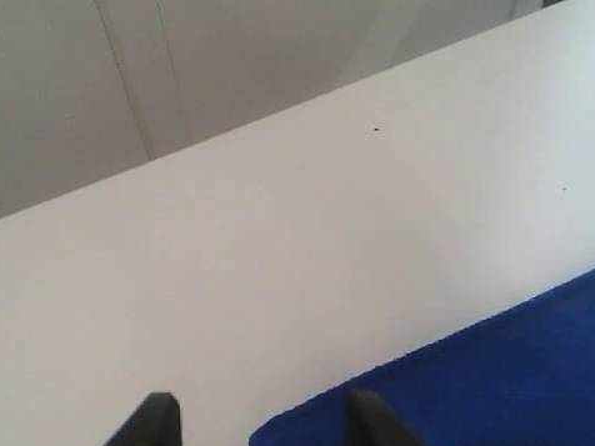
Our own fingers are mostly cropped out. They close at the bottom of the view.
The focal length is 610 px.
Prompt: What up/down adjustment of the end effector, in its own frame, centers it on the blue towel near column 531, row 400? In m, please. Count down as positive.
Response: 0.049

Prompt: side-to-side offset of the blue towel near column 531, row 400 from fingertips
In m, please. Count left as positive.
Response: -0.098

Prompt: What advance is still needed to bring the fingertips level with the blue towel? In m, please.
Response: 0.091

